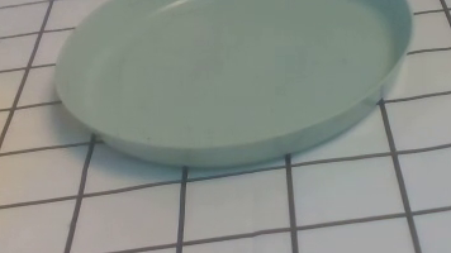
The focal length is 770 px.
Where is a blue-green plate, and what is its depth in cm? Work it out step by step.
Position in the image: (237, 60)
Opposite edges: (57, 86), (410, 36)
Span in the image = √((410 - 57)² + (86 - 36)²) = 357 px
Real span ≈ 18.2 cm
Depth = focal length · real span / span in the image = 770 · 18.2 / 357 = 39.3 cm
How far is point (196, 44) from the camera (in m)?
0.435
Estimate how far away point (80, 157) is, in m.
0.378
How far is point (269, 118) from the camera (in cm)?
37.7
